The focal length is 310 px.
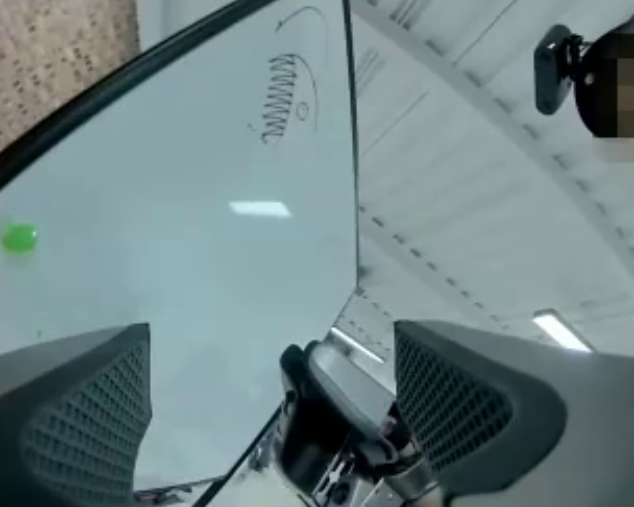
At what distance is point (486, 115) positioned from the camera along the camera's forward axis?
1.510 meters

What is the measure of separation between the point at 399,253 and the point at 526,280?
124.2 centimetres

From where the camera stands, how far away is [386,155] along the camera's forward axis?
7.753 feet

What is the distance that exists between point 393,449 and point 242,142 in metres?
0.361

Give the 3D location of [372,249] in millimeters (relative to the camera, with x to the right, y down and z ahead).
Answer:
(592, -35, 3428)

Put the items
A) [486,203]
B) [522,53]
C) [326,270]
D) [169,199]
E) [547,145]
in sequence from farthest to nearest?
[486,203] → [547,145] → [522,53] → [326,270] → [169,199]

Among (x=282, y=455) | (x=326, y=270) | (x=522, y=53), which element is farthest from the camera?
(x=522, y=53)

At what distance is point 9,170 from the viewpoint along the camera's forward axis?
0.162 metres

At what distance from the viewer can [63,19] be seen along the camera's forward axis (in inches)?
47.75

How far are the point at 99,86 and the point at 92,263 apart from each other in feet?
0.560

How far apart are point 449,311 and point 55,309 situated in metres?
3.954

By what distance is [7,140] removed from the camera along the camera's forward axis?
59.33 inches

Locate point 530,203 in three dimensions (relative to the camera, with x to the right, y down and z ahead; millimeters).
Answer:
(1494, -276, 2008)

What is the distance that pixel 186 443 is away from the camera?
0.656m

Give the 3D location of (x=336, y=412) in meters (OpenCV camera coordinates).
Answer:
(0.017, 0.124, 0.246)

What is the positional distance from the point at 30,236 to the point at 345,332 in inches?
236.33

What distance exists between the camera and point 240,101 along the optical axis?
0.340 metres

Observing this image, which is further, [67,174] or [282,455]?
[282,455]

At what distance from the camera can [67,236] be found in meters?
0.232

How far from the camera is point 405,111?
1.923 metres

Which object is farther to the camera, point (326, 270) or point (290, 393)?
point (326, 270)

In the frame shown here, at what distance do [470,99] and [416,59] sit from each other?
369mm

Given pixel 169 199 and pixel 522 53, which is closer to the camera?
pixel 169 199
